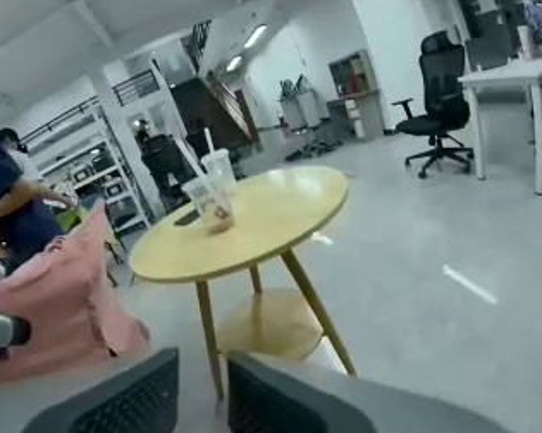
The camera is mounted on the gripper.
Question: Tell me the depth offset from the spot at pixel [212, 237] to the spot at pixel [393, 42]. Answer in feet. Reply in plain English.
Answer: 9.3 ft more distance.

Question: dist the spot at pixel [308, 148] to the spot at pixel [367, 189], in feet? Reply in plain English.
Answer: Straight line: 6.4 ft.

Question: What's the distance to the spot at pixel [18, 102] from the camera position, in feet? Reply in plain English.
Answer: Somewhere near 8.4 ft.

Question: What's the camera depth reading for the spot at pixel [367, 189], in feet? Reply in plain English.
Answer: Approximately 7.6 ft.

Question: how much behind the spot at pixel [40, 30] is the spot at pixel [308, 148]
Answer in feet. Reply in plain English.
Answer: 7.9 ft behind.

Question: Measure the spot at pixel [86, 18] to the spot at pixel [40, 30], straight line. Answer in feet. Reply in plain English.
Answer: Approximately 1.7 ft.

